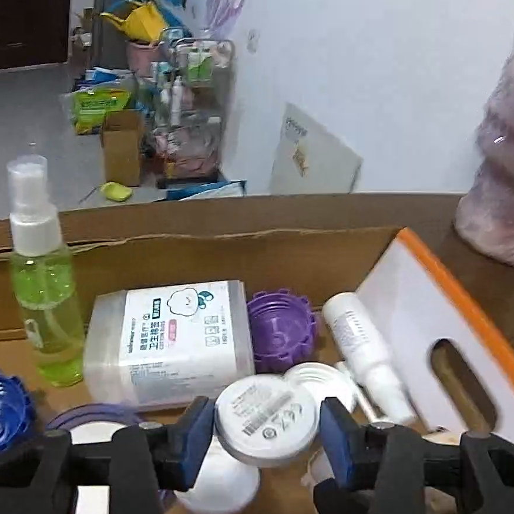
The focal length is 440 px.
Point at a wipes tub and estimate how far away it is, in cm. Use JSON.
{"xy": [167, 344], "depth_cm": 20.3}
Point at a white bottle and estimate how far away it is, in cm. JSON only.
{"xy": [362, 344], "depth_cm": 26.1}
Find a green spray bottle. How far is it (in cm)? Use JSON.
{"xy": [46, 306], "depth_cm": 19.0}
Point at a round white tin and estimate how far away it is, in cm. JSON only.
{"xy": [267, 422], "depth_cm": 13.3}
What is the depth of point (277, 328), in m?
0.26
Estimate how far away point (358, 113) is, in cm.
98.8
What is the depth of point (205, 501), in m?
0.18
